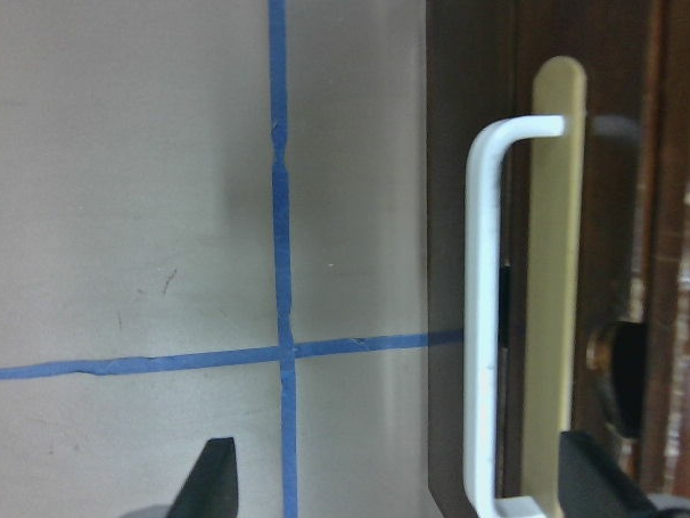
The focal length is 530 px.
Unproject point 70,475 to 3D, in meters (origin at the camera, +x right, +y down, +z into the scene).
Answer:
(-0.175, 0.137, 0.337)

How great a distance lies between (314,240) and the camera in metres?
0.341

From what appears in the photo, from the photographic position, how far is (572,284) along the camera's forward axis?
192mm

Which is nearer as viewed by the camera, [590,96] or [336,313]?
[590,96]

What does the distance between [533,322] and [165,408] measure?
0.790 feet

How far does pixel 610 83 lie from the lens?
168 millimetres

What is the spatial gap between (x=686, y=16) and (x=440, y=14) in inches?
7.24

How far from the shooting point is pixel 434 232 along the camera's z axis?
340mm

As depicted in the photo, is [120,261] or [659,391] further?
[120,261]

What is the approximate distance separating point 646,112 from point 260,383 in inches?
10.84

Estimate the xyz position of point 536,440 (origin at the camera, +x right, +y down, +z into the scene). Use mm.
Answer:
(79, 75, 217)

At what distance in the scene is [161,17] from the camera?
29.9cm

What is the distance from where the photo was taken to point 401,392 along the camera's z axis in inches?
14.72

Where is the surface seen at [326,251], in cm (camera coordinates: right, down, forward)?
(-1.2, -0.5, 34.4)

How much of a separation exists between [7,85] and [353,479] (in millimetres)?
329

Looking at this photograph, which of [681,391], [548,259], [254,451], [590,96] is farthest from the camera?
[254,451]

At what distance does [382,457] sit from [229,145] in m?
0.240

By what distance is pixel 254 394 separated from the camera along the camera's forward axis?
35.2 centimetres

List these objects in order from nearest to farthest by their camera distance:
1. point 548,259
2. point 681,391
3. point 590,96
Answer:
point 681,391 → point 590,96 → point 548,259

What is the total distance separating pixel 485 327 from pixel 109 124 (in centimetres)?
23.8

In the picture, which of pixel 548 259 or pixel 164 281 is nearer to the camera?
pixel 548 259

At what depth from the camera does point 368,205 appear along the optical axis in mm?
344

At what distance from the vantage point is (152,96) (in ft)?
1.003
